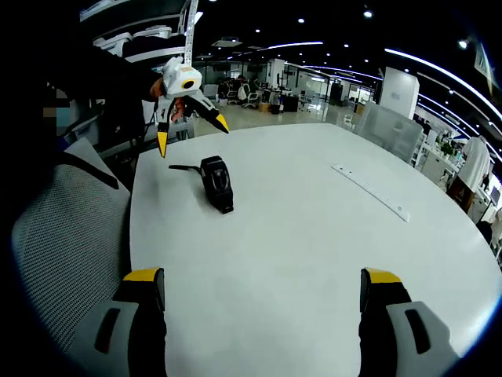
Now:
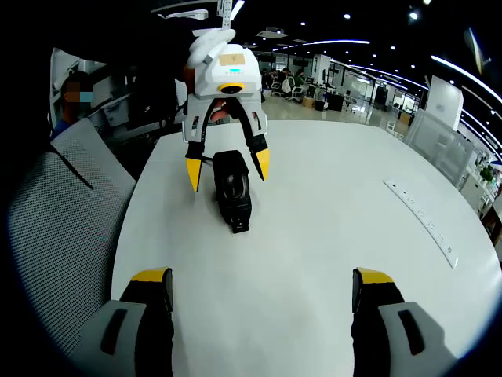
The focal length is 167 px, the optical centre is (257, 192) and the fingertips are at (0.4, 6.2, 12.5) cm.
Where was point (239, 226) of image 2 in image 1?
[227, 207]
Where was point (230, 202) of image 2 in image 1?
[217, 191]
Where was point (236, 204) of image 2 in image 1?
[222, 192]
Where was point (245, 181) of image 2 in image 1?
[226, 175]
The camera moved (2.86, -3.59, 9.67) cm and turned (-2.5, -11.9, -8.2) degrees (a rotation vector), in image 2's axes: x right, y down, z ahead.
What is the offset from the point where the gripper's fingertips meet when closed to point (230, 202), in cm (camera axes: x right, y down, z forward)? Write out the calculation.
Match in image 1: (217, 191)
Lens distortion: small
Without the rotation = (217, 191) rotated by (2.5, 11.9, 8.2) degrees = (253, 181)
Disparity in x = 253 - 230 = 23 px
Pixels from centre = 253 - 257 = -4 px
Depth = (focal length * move right - pixels from centre * move ahead) / disparity = (167 * 2.86 - (-4) * 9.67) / 23 = (477.62 - (-38.68)) / 23 = 516.3 / 23 = 22.4 cm
Right of the camera = (x - centre x) * depth / focal length = (230 - 257) * 22.4 / 167 = -3.6 cm
Down from the camera = (y - centre y) * depth / focal length = (202 - 192) * 22.4 / 167 = 1.3 cm
Offset = (right, down, depth) - fingertips = (-3.6, 1.3, 22.4) - (0.4, 6.2, 12.5) = (-4.0, -4.9, 9.9) cm
Between the fingers? no
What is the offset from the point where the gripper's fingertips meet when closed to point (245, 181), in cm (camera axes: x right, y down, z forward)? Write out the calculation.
Match in image 1: (226, 175)
Lens distortion: small
Without the rotation = (226, 175) rotated by (2.5, 11.9, 8.2) degrees = (264, 166)
Disparity in x = 264 - 245 = 19 px
Pixels from centre = 264 - 257 = 7 px
Depth = (focal length * move right - pixels from centre * move ahead) / disparity = (167 * 2.86 - 7 * 9.67) / 19 = (477.62 - 67.69) / 19 = 409.93 / 19 = 21.6 cm
Right of the camera = (x - centre x) * depth / focal length = (245 - 257) * 21.6 / 167 = -1.6 cm
Down from the camera = (y - centre y) * depth / focal length = (181 - 192) * 21.6 / 167 = -1.4 cm
Offset = (right, down, depth) - fingertips = (-1.6, -1.4, 21.6) - (0.4, 6.2, 12.5) = (-2.0, -7.6, 9.1) cm
Between the fingers? no
